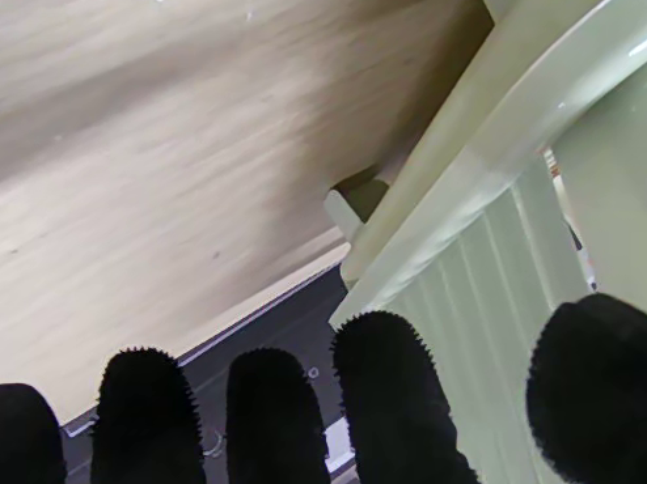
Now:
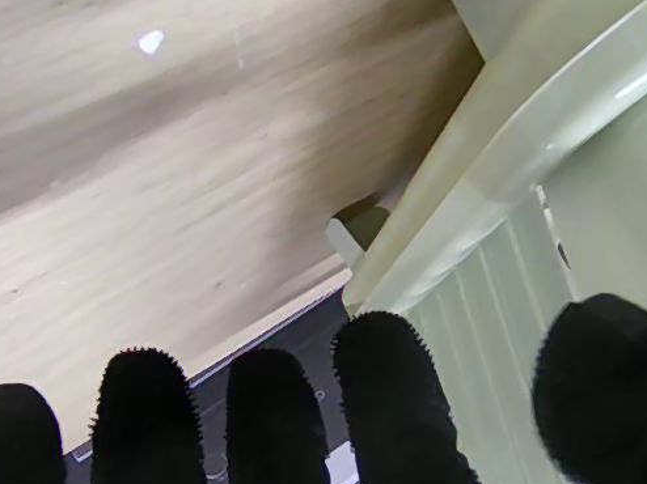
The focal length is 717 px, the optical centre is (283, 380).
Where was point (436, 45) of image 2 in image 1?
[445, 5]
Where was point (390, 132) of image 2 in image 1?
[393, 100]
